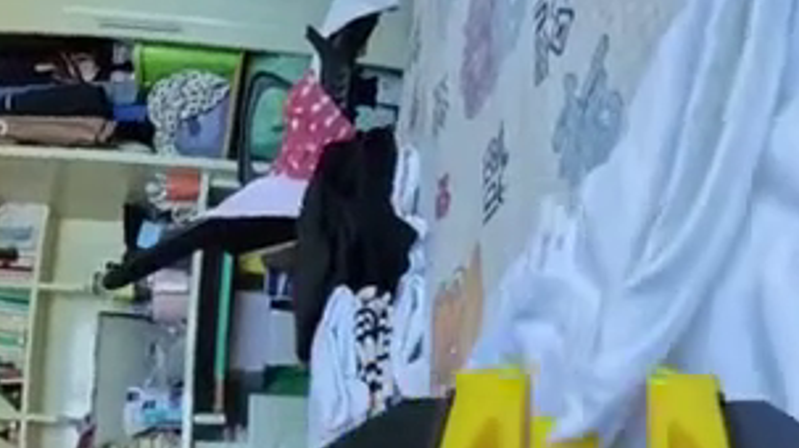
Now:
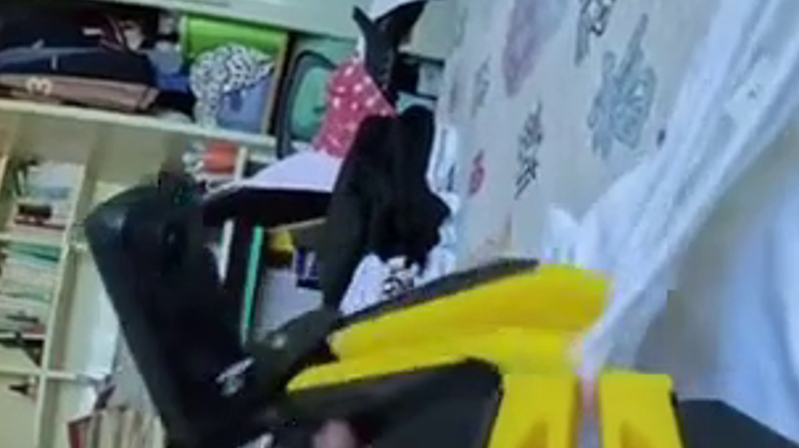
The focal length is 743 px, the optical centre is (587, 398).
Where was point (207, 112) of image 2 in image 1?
[165, 140]
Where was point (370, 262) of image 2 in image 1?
[341, 292]
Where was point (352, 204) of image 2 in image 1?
[319, 235]
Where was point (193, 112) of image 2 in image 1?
[152, 141]
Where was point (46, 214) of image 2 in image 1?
[12, 257]
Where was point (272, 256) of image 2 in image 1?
[244, 279]
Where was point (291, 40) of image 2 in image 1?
[245, 61]
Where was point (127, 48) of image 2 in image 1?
[82, 82]
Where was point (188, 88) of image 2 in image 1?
[145, 118]
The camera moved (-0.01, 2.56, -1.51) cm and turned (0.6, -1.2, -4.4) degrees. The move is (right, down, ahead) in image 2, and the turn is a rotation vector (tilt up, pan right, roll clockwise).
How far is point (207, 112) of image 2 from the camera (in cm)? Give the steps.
Match in image 1: (165, 140)
Lens distortion: too large to triangulate
Depth by eye ≈ 229.2 cm
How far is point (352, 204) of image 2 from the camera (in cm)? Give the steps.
Match in image 1: (319, 235)
Lens distortion: too large to triangulate
Depth by eye ≈ 78.8 cm
